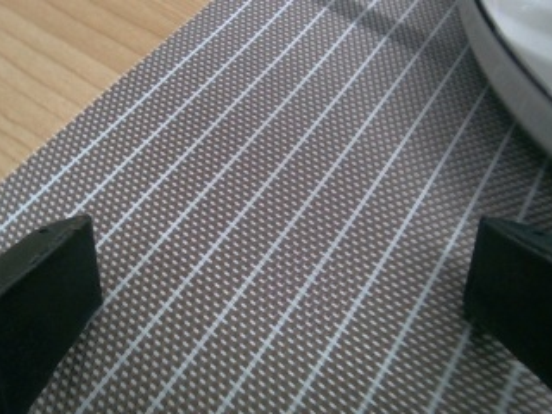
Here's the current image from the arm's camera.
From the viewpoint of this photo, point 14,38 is 0.129 m away.
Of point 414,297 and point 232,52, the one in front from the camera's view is point 414,297.
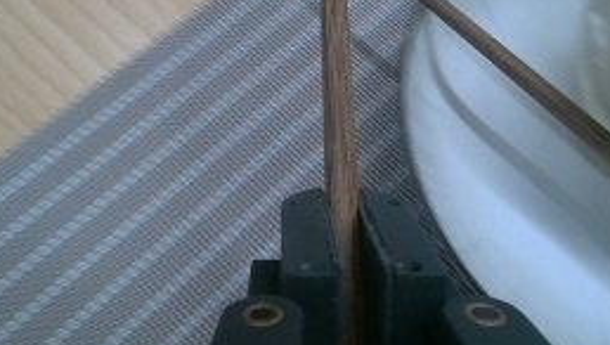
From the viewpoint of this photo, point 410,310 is 0.075 m away.
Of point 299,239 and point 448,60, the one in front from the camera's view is point 299,239.
